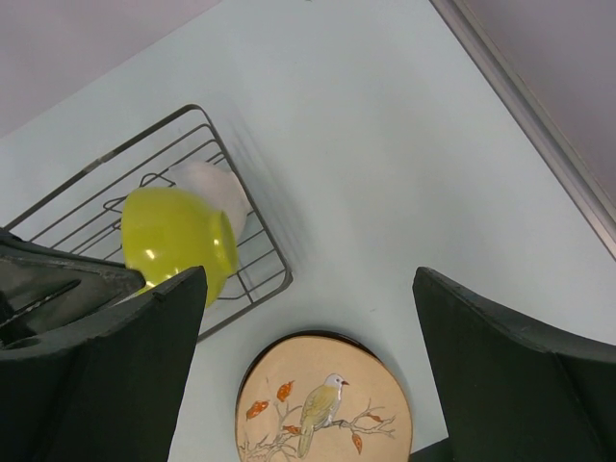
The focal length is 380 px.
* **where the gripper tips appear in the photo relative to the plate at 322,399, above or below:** above
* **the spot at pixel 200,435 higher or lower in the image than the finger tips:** lower
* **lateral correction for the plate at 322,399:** right 1.4 cm
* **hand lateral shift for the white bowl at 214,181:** left 10.7 cm
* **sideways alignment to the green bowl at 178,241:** left 9.0 cm
